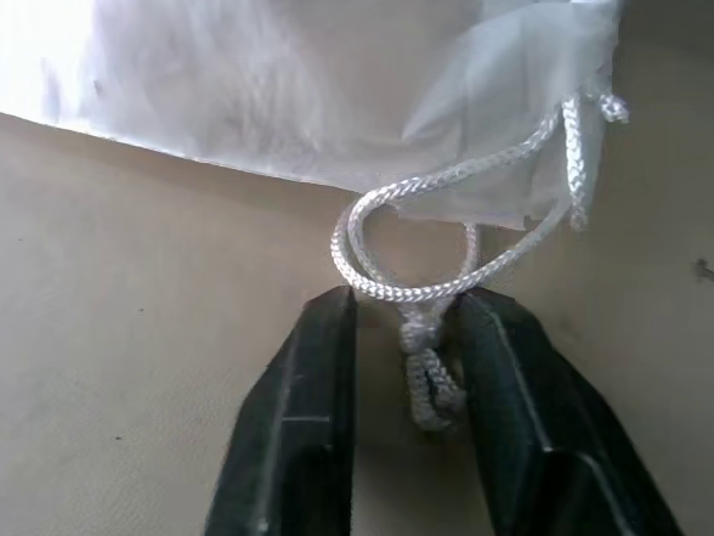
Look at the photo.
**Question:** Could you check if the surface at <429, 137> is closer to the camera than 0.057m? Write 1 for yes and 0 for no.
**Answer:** 0

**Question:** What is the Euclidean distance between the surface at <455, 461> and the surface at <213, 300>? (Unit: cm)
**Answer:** About 5.8cm apart.

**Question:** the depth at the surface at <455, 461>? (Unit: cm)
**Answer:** Somewhere near 8.6cm.

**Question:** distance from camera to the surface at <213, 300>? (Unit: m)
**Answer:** I'd say 0.100m.

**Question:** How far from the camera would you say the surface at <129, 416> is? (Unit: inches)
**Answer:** Estimated at 3.5in.

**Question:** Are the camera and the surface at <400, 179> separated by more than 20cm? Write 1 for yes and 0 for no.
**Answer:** 0

